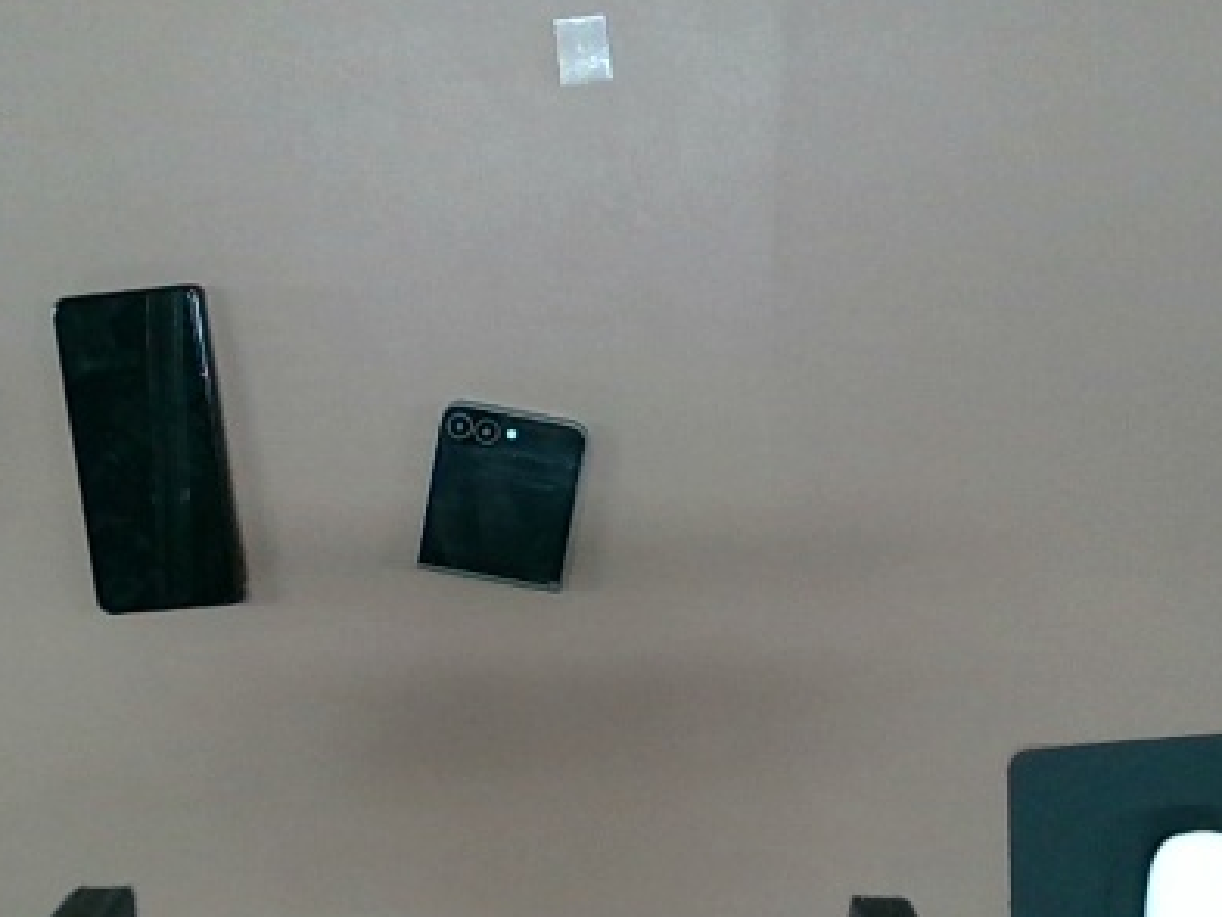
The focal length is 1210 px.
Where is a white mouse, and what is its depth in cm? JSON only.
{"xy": [1208, 890], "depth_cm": 61.0}
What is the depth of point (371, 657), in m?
0.607
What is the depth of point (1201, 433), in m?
0.585
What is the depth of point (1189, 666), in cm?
60.4
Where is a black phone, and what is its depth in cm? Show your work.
Position in the image: (138, 362)
Edge pixels: (126, 292), (174, 608)
Size in the image = sqrt((174 - 126)^2 + (608 - 292)^2) = 320 px
Real size: about 15.5 cm
Depth = focal length * real size / size in the image = 1210 * 15.5 / 320 = 58.6 cm
